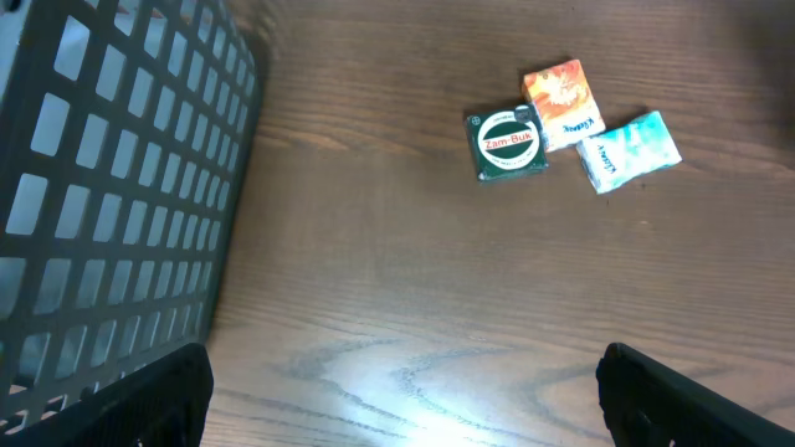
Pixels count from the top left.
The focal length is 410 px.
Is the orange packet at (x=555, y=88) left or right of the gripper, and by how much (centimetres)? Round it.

right: 14

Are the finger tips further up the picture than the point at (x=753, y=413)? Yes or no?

Yes.

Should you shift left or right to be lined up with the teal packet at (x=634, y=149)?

right

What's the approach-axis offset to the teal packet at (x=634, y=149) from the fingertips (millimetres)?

277

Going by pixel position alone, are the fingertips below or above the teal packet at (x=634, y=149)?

Below.

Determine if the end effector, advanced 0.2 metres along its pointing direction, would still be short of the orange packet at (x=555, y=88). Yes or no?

Yes.

